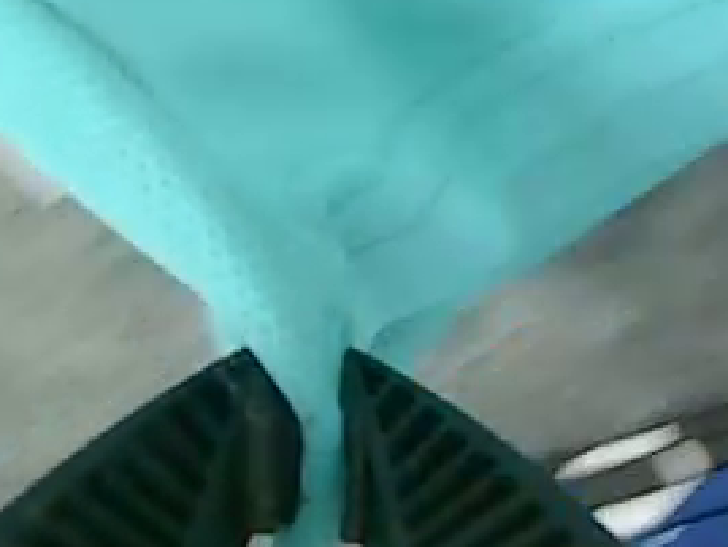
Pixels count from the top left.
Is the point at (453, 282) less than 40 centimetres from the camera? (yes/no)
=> yes
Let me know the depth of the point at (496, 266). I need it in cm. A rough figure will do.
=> 19 centimetres
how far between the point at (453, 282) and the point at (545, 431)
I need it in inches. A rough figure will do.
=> 2 inches
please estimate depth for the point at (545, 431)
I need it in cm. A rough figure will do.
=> 21 centimetres
